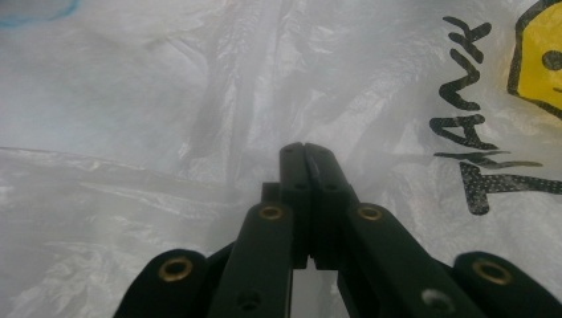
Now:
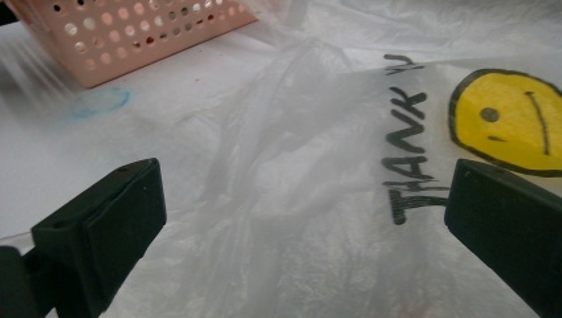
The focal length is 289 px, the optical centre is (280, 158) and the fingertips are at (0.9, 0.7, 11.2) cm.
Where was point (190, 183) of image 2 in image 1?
[173, 130]
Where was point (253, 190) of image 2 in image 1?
[267, 154]
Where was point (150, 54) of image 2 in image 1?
out of view
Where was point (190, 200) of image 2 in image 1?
[173, 157]
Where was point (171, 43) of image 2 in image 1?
out of view
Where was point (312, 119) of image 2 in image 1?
[340, 65]
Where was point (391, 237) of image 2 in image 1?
[467, 232]
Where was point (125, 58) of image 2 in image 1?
out of view
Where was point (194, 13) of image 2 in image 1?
out of view
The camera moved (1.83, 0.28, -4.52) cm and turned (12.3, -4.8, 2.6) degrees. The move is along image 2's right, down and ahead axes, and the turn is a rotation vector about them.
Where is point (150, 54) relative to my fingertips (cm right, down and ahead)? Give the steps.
Match in image 1: out of view, so can't triangulate
Estimated depth ≈ 29.1 cm
Right of the camera ≈ -13.2 cm
Down from the camera ≈ -10.6 cm
From the fingertips = (right, down, depth) − fingertips = (-13.2, -10.6, 29.1) − (0.9, 0.7, 11.2) = (-14.1, -11.3, 17.9) cm
Between the fingers? no
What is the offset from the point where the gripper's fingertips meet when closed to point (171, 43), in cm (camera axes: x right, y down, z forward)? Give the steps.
Match in image 1: out of view, so can't triangulate
Estimated depth ≈ 30.0 cm
Right of the camera ≈ -11.4 cm
Down from the camera ≈ -12.1 cm
From the fingertips = (right, down, depth) − fingertips = (-11.4, -12.1, 30.0) − (0.9, 0.7, 11.2) = (-12.3, -12.8, 18.8) cm
Between the fingers? no
